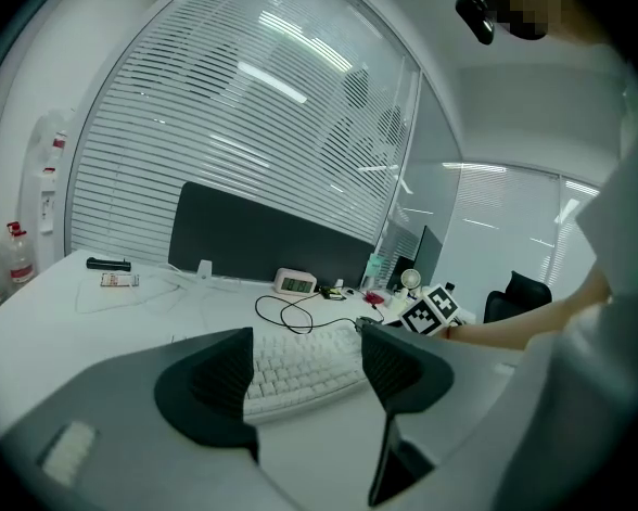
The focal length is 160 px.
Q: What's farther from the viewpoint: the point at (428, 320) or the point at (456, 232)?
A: The point at (456, 232)
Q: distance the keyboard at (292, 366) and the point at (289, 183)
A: 51.9 cm
